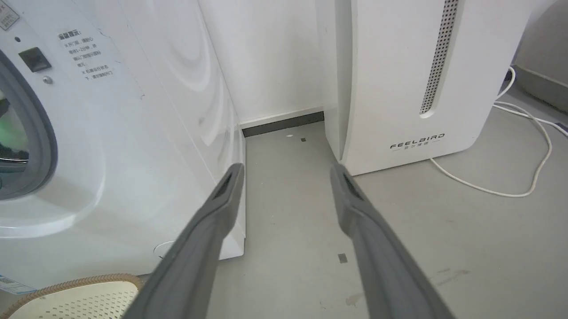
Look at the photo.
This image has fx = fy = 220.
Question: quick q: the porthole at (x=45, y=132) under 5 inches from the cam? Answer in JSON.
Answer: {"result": false}

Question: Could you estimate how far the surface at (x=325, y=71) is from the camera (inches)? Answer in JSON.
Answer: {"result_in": 21.7}

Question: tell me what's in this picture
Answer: a gripper is pointing at a grey floor between a white front-loading washing machine on the left and a white feelbird appliance with a cord on the right, with part of a beige woven-looking item at the bottom left.

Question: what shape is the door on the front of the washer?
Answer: the washer's door is round.

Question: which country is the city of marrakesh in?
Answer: morocco

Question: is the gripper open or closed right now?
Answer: the gripper is open.

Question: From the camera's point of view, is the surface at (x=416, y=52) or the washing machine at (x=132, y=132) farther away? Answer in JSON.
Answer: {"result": "surface at (x=416, y=52)"}

